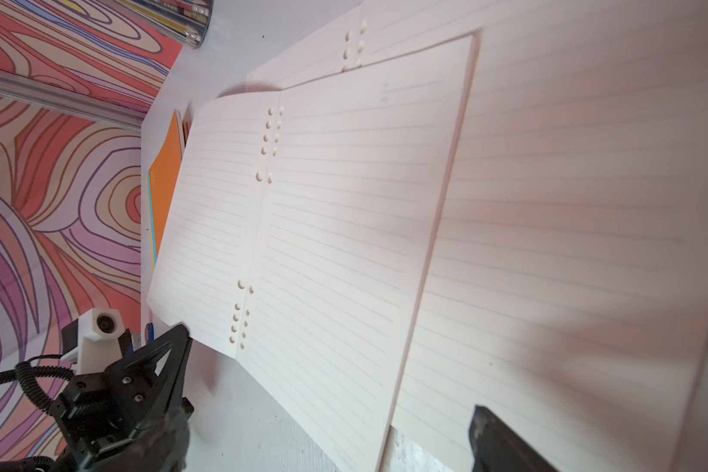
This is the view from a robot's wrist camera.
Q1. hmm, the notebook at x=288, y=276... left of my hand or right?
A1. Left.

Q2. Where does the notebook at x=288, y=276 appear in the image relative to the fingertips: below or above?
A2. Above.

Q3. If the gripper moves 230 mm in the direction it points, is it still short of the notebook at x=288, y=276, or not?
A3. No.

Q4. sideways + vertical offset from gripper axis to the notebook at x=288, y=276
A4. 35 mm to the left / 21 mm down.

